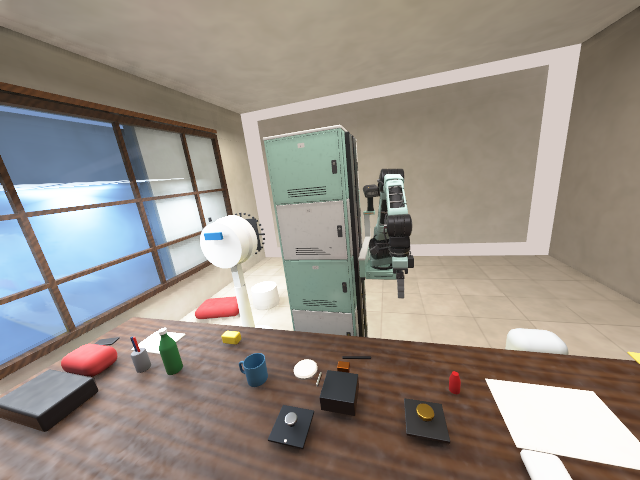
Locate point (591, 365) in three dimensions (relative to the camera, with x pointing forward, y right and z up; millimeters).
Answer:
(905, 1041, -481)

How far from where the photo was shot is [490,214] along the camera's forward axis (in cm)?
424.5

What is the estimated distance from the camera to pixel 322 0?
5.594 ft

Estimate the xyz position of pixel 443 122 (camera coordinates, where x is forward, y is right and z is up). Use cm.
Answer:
(404.4, 211.6, 201.4)

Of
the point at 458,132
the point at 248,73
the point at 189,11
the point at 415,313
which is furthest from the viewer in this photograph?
the point at 458,132

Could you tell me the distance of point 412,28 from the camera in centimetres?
217.7

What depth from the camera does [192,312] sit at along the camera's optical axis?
3.06 metres

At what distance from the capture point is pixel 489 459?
0.66 metres

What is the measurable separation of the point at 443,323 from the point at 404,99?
3722mm

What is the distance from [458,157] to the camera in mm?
4130

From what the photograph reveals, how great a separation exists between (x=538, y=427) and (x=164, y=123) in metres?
3.73

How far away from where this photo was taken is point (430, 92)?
156.45 inches

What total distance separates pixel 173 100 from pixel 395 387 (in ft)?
12.12

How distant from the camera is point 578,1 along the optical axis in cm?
204.6

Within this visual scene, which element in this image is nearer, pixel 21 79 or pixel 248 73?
pixel 21 79

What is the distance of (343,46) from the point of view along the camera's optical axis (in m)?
2.36

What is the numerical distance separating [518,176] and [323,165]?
4478 mm

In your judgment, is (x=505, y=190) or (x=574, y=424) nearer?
(x=574, y=424)

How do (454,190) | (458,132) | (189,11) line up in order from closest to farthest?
(189,11)
(458,132)
(454,190)

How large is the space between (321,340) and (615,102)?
12.708 feet

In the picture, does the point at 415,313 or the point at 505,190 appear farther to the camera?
the point at 505,190

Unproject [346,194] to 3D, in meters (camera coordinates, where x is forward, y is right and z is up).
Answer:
(1.105, 0.124, 0.213)

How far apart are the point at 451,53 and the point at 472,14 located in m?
0.77
